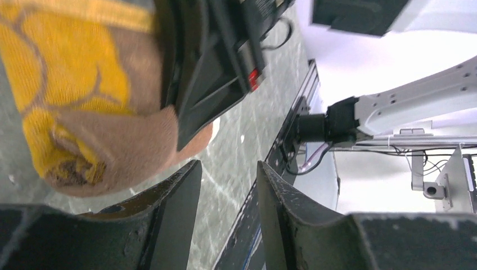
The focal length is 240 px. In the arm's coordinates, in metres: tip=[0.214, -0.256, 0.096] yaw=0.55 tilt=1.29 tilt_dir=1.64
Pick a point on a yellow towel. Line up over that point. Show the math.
Yellow towel: at (81, 53)
Going straight down, the gripper lands at: (168, 165)
Offset right in the picture ≈ -0.057 m
Offset up in the picture ≈ 0.067 m
Picture right, in the arm's axes = (cos(yaw), sin(yaw)) = (cos(0.55), sin(0.55)) = (0.853, 0.523)
Picture up, in the arm's axes = (-sin(yaw), cos(yaw)) = (-0.523, 0.853)
Move = offset right × picture right + offset up × picture up = -0.057 × (0.853, 0.523) + 0.067 × (-0.523, 0.853) = (-0.084, 0.027) m
Target = tip + move = (0.214, -0.256) + (-0.084, 0.027) = (0.130, -0.229) m
Length of the move = √((-0.084)² + 0.027²) = 0.088 m
Lined up already (within 0.02 m)? 0.088 ≥ 0.02, so no
